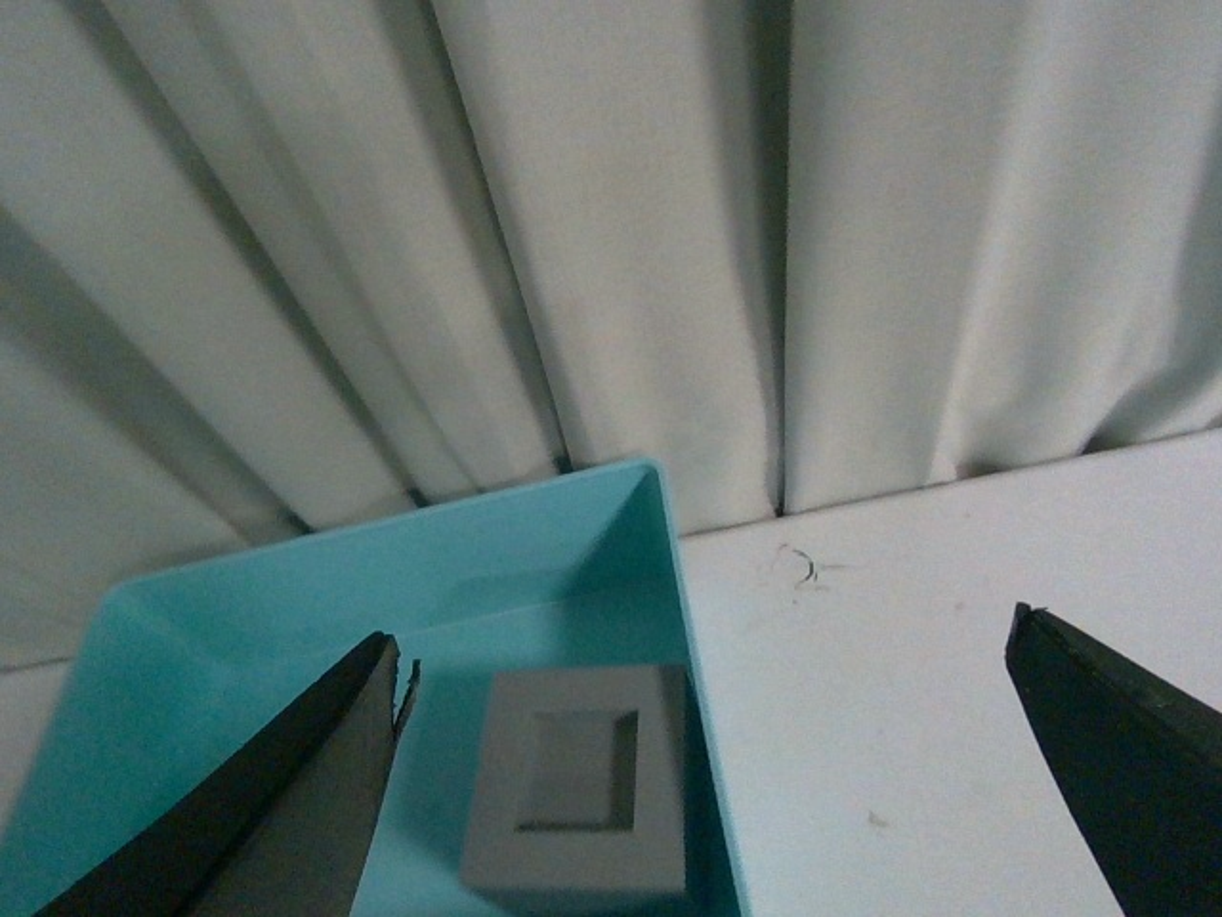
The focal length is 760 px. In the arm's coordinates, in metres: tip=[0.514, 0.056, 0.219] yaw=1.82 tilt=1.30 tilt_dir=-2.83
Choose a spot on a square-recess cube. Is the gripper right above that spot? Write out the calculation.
Square-recess cube: pixel (577, 780)
Spot straight below the gripper: below the image
Offset right in the image ≈ -0.072 m
Offset up in the image ≈ 0.068 m
Image right, in the arm's axes = (cos(yaw), sin(yaw)) = (cos(1.82), sin(1.82)) = (-0.247, 0.969)
Image up, in the arm's axes = (-sin(yaw), cos(yaw)) = (-0.969, -0.247)
Move = offset right × image right + offset up × image up = -0.072 × (-0.247, 0.969) + 0.068 × (-0.969, -0.247) = (-0.048, -0.087) m
Goal = tip + move = (0.514, 0.056) + (-0.048, -0.087) = (0.466, -0.031) m
Length of the move = √((-0.048)² + (-0.087)²) = 0.099 m
Lined up (within 0.02 m)? 0.099 ≥ 0.02, so no
